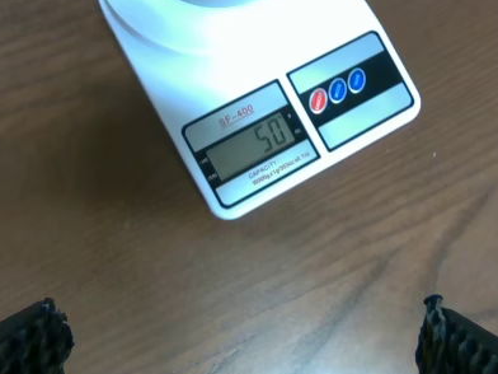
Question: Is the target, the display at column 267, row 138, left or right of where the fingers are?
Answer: Right, judging by the image.

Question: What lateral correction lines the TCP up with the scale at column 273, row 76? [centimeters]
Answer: 1.7 centimeters right, more or less.

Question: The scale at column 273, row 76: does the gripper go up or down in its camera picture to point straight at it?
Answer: Up, in its own frame.

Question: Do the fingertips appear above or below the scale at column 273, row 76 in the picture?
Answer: The fingertips appear below the scale at column 273, row 76 in the picture.

